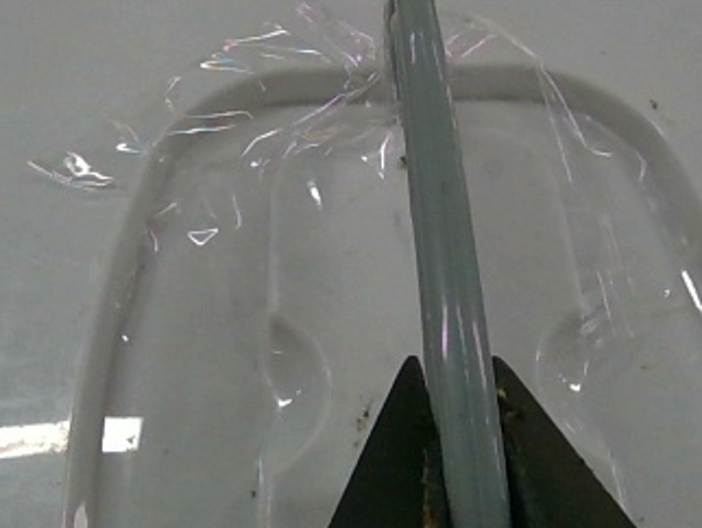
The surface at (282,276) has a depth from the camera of 5.4 in.
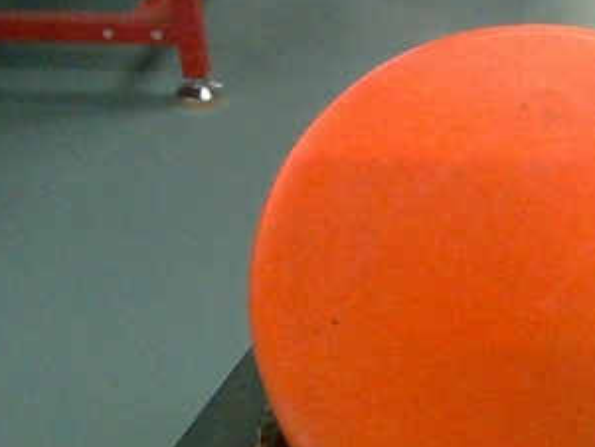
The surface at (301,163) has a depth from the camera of 2.6 in.
